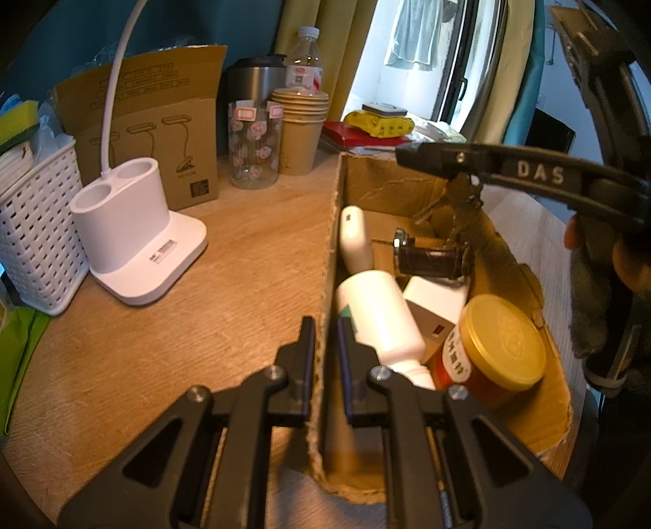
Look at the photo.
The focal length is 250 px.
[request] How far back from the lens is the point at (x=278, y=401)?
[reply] 7.0 centimeters or so.
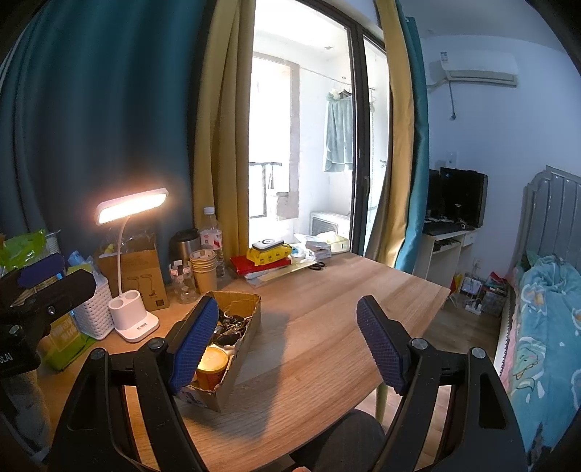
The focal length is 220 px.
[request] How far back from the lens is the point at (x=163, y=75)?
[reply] 42.1 centimeters or so.
